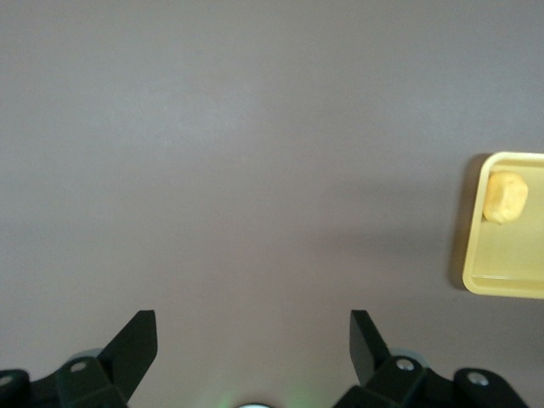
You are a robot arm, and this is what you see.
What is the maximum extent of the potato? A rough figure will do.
The real-world length of the potato comes to approximately 0.09 metres.
